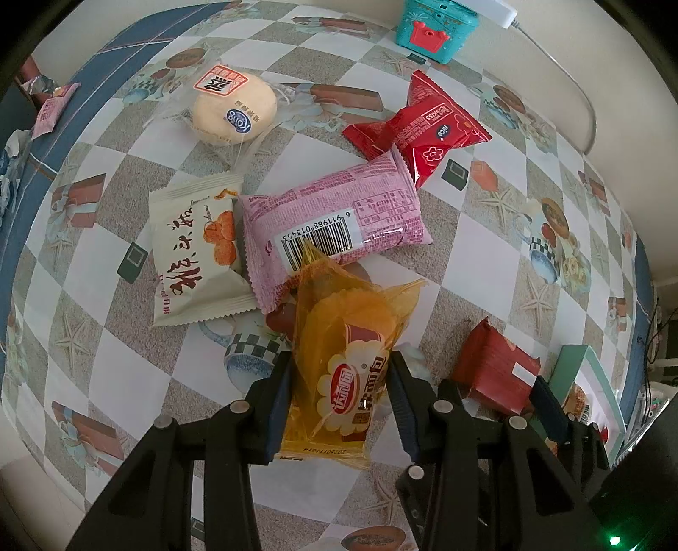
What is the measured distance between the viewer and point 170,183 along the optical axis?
14.3 cm

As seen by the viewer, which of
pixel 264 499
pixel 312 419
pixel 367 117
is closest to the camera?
pixel 312 419

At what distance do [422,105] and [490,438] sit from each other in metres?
0.175

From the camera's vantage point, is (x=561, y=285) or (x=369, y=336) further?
(x=561, y=285)

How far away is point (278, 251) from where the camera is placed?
116mm

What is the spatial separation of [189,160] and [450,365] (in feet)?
0.751

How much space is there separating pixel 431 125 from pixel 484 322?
127mm

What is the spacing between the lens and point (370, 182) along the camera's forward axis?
0.401 feet

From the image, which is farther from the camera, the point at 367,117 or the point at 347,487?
the point at 367,117

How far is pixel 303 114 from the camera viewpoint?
0.533 feet

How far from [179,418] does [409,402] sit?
0.452 feet

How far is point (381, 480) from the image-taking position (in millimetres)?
138

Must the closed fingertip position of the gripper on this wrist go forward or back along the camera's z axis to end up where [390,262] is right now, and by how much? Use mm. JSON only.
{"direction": "forward", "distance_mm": 26}

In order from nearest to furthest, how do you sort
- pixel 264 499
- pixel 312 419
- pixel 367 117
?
pixel 312 419 → pixel 264 499 → pixel 367 117

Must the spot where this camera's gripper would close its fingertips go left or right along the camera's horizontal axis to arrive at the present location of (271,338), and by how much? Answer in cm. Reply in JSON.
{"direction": "left", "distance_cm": 3.7}

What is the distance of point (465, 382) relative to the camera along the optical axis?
135 mm

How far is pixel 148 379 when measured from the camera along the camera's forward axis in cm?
12.6

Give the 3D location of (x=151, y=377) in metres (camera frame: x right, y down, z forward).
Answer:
(-0.117, 0.054, 0.126)

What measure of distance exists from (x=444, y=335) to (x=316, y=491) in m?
0.132

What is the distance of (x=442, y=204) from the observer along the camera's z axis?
0.168 m

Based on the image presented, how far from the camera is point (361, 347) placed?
9.9 cm

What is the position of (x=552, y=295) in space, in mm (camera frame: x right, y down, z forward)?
(194, 4, 176)

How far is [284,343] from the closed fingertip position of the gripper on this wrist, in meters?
0.032

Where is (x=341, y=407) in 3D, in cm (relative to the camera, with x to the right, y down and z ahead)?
(0.1, 4.6, 9.5)

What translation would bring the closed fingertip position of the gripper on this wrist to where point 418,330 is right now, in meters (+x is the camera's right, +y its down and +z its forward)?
(0.050, -0.010, 0.023)

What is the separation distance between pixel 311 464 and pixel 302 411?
66 millimetres

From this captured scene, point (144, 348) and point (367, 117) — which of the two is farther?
point (367, 117)
